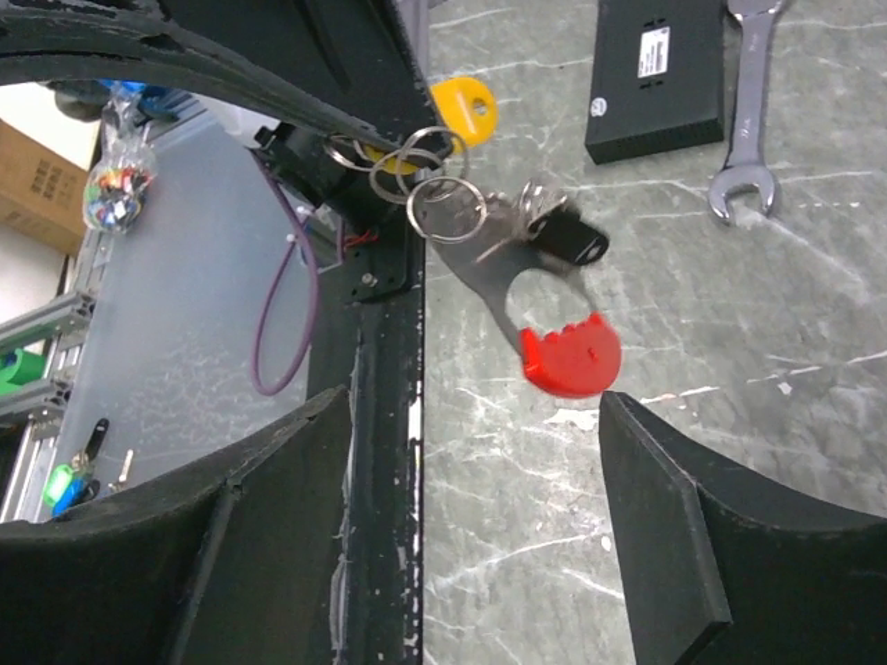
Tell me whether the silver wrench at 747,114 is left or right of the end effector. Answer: Right.
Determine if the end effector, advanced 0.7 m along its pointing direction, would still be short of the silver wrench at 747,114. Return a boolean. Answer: False
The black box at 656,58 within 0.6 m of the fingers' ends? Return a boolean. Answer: True
